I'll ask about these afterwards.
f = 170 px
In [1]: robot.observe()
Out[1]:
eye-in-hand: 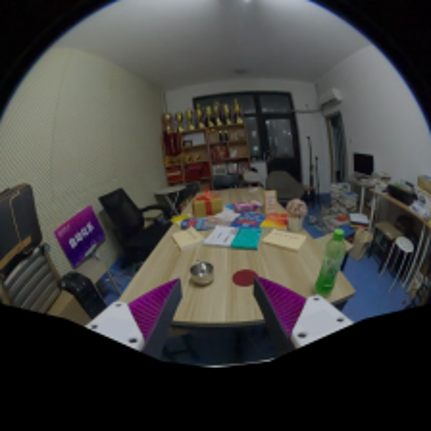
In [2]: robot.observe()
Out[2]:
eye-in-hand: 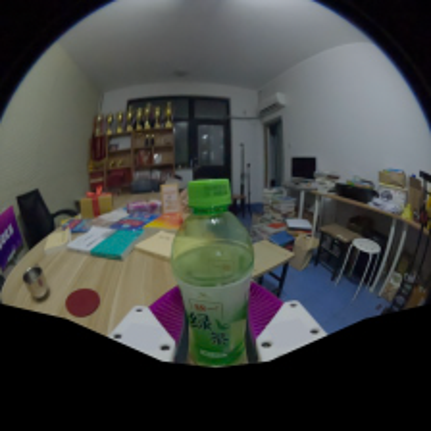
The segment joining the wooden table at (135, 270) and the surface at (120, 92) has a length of three hundred ninety-one centimetres.
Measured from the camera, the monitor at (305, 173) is two hundred twenty-four centimetres away.
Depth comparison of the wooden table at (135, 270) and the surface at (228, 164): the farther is the surface at (228, 164).
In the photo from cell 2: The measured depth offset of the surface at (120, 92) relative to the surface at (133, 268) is two hundred five centimetres.
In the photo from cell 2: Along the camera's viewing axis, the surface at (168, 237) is forty-eight centimetres out.
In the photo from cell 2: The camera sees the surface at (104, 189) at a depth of two hundred seventy-two centimetres.
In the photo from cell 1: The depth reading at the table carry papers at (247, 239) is seventy-eight centimetres.
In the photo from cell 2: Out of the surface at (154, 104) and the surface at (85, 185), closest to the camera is the surface at (85, 185).
